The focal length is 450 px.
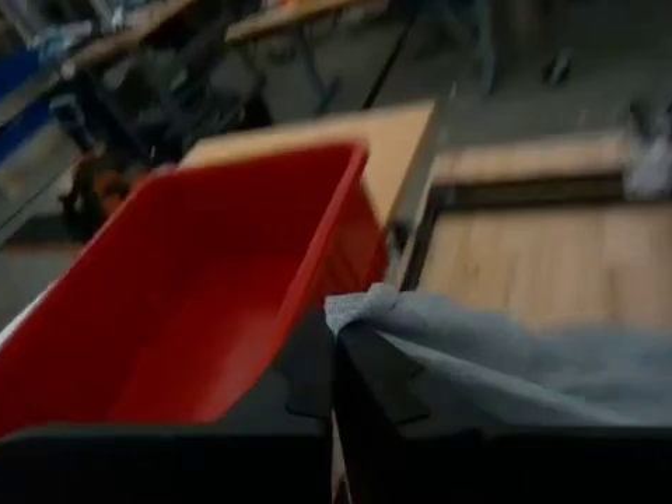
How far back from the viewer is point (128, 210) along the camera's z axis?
28.73 inches

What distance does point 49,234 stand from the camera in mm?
3086

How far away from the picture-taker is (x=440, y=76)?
3.159 metres

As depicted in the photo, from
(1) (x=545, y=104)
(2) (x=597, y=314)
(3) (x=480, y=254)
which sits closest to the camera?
(2) (x=597, y=314)

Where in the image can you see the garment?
(371, 311)

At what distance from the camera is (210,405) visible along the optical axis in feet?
2.079

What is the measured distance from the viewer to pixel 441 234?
0.792m

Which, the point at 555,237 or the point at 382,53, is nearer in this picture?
the point at 555,237

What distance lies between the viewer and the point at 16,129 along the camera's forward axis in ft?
13.528

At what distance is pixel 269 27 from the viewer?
289.3cm

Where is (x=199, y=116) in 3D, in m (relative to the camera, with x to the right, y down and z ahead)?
(-0.857, -0.847, 2.778)

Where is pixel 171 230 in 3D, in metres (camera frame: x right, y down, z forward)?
(-0.301, -0.040, 0.806)

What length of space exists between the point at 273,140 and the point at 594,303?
2.840ft

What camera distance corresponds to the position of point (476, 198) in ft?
2.646

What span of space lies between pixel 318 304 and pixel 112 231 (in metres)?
0.405

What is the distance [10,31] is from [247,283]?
482.5cm

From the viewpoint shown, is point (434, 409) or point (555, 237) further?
point (555, 237)

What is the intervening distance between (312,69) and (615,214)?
3218 millimetres
